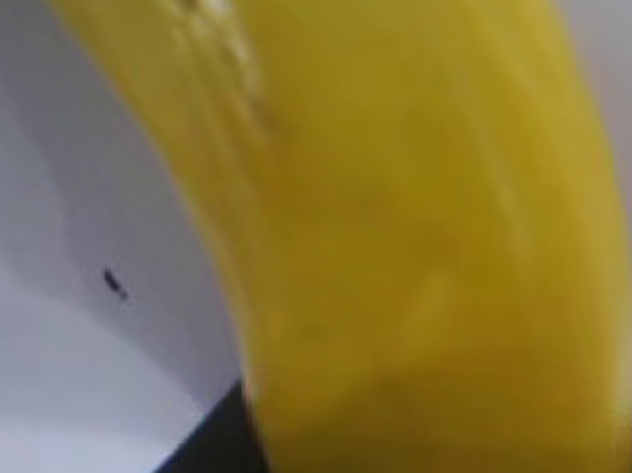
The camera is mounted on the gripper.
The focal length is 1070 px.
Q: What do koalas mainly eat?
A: Koalas mainly eat eucalyptus leaves.
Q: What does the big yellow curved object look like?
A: A banana
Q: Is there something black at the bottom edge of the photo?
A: Yes, there is.
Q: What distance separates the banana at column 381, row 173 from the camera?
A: 0.100 m
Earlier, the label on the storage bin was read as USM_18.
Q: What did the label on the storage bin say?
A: The label on the storage bin said USM_18.
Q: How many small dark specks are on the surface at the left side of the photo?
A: One
